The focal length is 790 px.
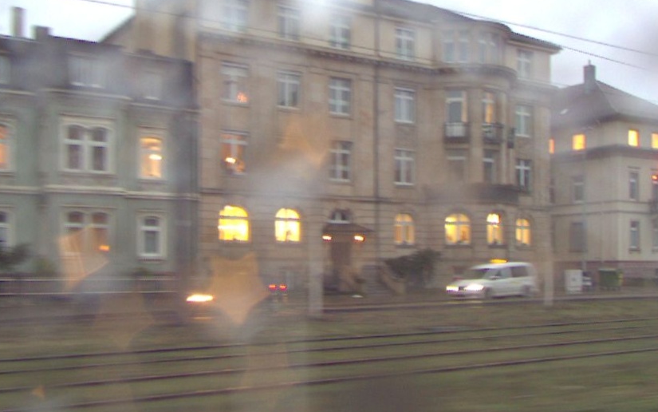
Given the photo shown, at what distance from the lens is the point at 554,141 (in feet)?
218

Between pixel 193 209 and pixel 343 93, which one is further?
pixel 343 93

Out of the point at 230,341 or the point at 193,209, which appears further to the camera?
the point at 193,209

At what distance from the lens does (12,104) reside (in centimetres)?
3572

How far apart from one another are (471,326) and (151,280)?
21795 mm

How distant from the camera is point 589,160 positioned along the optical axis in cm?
6410

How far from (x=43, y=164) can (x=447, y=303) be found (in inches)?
811

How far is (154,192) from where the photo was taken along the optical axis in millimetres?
39726

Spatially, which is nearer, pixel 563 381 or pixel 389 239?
pixel 563 381

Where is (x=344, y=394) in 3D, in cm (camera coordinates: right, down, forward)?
(17, 198, 855)

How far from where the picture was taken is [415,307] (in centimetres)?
2268

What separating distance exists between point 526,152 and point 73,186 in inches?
1310

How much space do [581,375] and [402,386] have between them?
2.52m

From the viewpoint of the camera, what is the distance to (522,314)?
20580 mm

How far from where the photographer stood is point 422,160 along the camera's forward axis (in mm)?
50712

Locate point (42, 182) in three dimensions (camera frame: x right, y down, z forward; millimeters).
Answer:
(-13223, -1077, 35205)

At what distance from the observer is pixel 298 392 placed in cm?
842

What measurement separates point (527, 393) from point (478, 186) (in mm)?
42034

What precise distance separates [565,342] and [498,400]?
5.95m

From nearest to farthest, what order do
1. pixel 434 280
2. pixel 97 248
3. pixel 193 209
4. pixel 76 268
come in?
pixel 76 268, pixel 97 248, pixel 193 209, pixel 434 280

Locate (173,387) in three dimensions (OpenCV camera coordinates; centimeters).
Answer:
(-183, 204, 900)

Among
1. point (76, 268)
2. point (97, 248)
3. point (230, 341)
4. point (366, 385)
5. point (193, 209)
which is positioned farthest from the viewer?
point (193, 209)

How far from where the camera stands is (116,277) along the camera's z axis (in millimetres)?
36841
